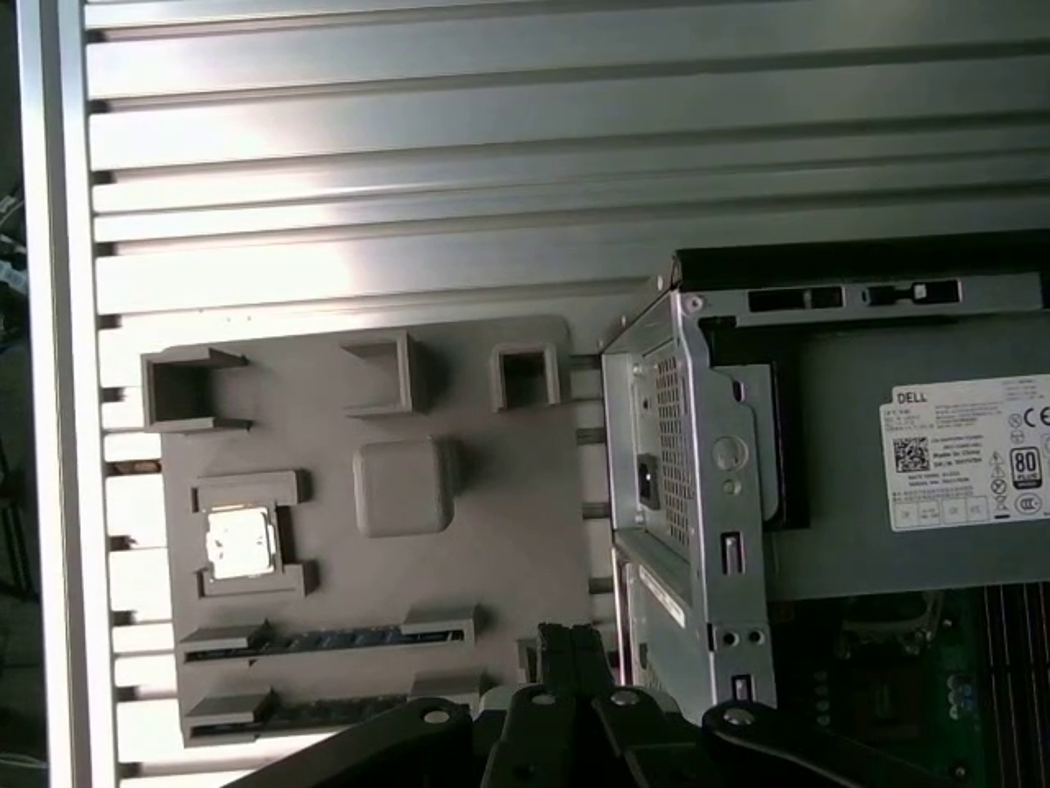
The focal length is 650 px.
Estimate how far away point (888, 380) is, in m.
0.19
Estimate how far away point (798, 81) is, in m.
0.36
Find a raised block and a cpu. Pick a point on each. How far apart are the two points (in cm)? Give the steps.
Raised block: pixel (402, 483), depth ≈ 20.2 cm
Cpu: pixel (240, 539), depth ≈ 32.7 cm
Gap in the image plane ≈ 11.5 cm
Depth gap = 32.7 − 20.2 = 12.5 cm
Total distance = √(gap in the image plane² + depth gap²) = √(11.5² + 12.5²) = 17.0 cm
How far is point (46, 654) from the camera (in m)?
0.34
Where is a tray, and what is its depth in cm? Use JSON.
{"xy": [412, 370], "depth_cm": 31.1}
